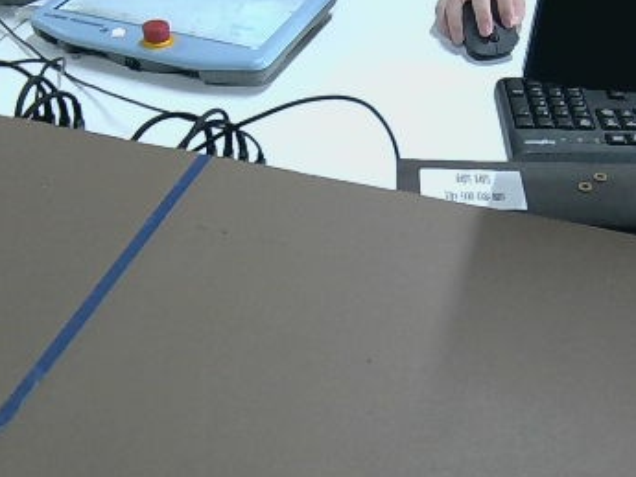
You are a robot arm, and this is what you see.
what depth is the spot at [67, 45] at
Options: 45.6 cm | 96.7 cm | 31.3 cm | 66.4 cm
96.7 cm
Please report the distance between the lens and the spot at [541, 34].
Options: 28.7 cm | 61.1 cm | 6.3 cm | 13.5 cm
61.1 cm
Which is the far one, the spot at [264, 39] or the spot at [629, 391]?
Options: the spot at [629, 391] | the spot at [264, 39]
the spot at [264, 39]
